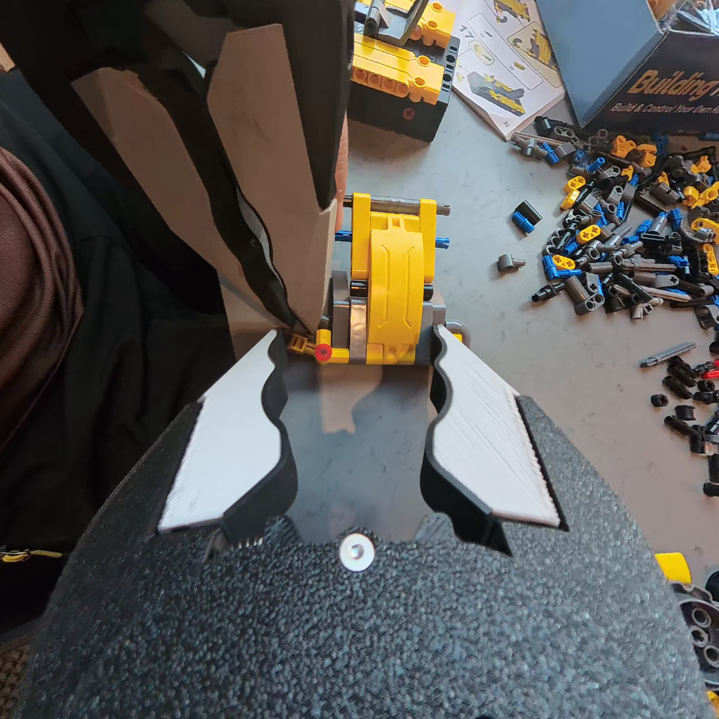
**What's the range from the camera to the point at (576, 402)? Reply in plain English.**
The z-distance from the camera to the point at (576, 402) is 0.172m.

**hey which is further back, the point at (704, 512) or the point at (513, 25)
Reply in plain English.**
From the camera's viewpoint, the farther of the point at (704, 512) and the point at (513, 25) is the point at (513, 25).

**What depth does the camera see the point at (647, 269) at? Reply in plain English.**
The point at (647, 269) lies at roughly 0.191m from the camera.

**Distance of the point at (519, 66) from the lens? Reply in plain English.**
Along the camera's viewing axis, the point at (519, 66) is 0.227m out.

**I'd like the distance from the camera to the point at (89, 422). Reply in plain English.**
In camera coordinates, the point at (89, 422) has a depth of 0.190m.

